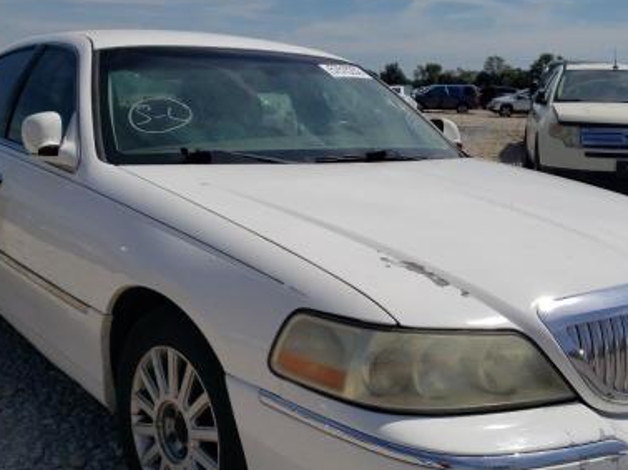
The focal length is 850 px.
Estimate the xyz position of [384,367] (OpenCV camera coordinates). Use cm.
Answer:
(16, 30, 190)

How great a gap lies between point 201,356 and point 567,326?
3.15 ft

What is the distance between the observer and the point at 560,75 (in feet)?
33.0

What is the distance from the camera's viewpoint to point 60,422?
11.4 ft

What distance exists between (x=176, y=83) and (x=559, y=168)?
6.16 metres

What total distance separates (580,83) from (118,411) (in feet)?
27.3

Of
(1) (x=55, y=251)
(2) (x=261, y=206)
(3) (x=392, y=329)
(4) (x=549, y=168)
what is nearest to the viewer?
(3) (x=392, y=329)

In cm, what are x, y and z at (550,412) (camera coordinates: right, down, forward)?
(55, 41, 192)

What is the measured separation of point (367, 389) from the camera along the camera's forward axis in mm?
1901

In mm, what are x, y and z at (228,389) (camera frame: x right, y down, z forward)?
(-217, 394, 2170)

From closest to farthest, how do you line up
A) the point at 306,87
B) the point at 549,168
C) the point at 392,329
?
1. the point at 392,329
2. the point at 306,87
3. the point at 549,168

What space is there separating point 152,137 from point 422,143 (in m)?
1.26

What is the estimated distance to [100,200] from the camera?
2.83 m

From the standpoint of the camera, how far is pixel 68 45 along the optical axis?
364 cm

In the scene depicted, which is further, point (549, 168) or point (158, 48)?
point (549, 168)

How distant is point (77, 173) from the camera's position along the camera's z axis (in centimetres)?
301

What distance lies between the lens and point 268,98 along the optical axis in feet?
11.5

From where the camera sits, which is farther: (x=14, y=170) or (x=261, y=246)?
(x=14, y=170)

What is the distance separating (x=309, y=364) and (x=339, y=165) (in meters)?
1.40

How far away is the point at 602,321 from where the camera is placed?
2036mm

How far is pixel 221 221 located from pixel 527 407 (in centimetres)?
99

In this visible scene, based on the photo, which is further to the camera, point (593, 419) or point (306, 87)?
point (306, 87)

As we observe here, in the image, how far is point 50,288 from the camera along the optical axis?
312cm
